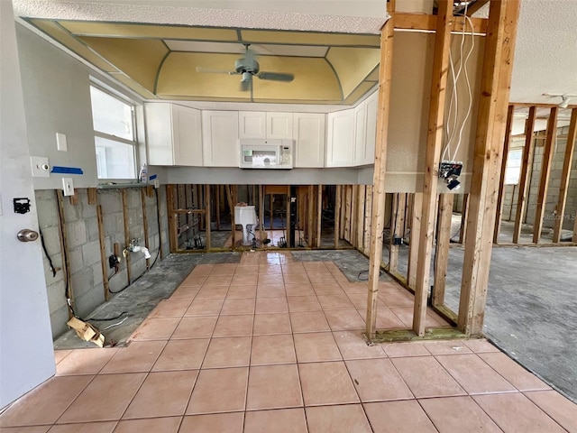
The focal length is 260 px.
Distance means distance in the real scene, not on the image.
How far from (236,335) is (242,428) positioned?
34.0 inches

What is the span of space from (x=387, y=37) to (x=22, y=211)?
99.3 inches

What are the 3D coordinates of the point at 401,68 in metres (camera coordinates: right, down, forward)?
(0.82, -1.08, 1.89)

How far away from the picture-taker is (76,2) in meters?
1.51

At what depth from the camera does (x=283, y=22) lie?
1.71 meters

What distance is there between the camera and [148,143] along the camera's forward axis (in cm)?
370

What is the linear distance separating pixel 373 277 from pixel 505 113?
60.5 inches

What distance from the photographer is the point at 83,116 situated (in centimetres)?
244

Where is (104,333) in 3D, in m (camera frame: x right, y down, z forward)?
(-1.60, 1.01, 2.26)

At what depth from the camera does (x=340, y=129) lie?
3900 mm

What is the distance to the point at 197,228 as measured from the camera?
627 cm

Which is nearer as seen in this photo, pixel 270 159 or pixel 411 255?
pixel 411 255

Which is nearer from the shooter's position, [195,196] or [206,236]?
[206,236]

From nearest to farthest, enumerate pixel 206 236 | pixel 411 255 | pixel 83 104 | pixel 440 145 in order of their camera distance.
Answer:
pixel 440 145 → pixel 83 104 → pixel 411 255 → pixel 206 236

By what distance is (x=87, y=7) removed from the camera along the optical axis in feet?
5.06

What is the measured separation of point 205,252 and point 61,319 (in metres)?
2.54

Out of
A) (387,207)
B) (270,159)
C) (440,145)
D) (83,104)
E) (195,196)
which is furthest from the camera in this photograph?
(387,207)

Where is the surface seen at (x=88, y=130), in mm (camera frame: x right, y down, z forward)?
(-1926, -830, 2508)

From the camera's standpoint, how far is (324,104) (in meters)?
3.75

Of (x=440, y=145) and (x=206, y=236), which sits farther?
(x=206, y=236)

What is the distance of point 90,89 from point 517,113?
281 inches

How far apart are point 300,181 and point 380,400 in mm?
3528

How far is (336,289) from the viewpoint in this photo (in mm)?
3146
